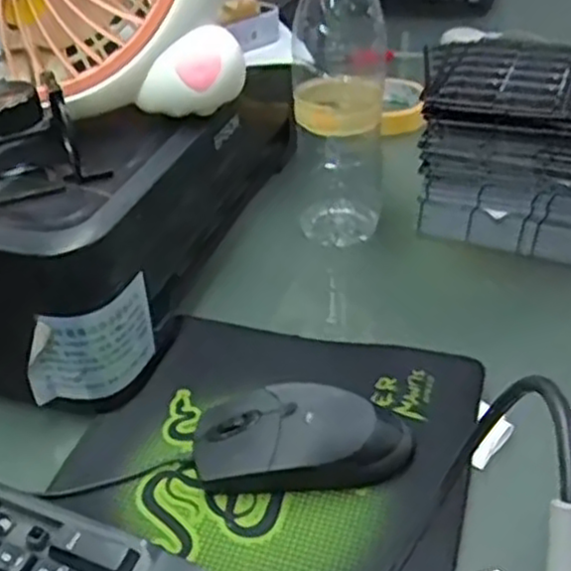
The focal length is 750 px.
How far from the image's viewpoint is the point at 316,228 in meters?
0.597

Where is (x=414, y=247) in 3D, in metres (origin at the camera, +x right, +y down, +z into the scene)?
(0.100, -0.029, 0.593)

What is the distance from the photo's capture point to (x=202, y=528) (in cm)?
37.5

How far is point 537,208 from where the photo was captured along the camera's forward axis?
0.548 metres

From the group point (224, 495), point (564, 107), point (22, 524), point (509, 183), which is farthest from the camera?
point (509, 183)

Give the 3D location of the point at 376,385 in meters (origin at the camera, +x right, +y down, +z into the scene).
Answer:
(0.054, 0.060, 0.453)

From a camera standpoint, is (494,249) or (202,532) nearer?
(202,532)

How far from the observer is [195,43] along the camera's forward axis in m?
0.448

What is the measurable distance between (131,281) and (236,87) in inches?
5.79

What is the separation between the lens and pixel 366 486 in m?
0.392

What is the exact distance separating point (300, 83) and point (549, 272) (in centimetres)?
22.6

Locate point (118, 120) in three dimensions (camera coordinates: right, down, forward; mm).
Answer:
(-105, -103, 467)

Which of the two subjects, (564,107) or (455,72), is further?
(455,72)

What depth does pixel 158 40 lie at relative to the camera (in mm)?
436

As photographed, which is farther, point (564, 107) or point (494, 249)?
point (494, 249)

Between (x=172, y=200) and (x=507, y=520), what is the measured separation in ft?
0.852

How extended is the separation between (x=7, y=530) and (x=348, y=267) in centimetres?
33.8

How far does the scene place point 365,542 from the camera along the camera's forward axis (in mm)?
364

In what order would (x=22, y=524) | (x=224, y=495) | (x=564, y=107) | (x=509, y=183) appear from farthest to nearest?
(x=509, y=183)
(x=564, y=107)
(x=224, y=495)
(x=22, y=524)

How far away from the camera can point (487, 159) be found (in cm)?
54.1

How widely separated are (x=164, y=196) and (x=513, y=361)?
302 mm

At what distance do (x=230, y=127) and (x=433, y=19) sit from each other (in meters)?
0.632

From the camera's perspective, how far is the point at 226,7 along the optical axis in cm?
55.2
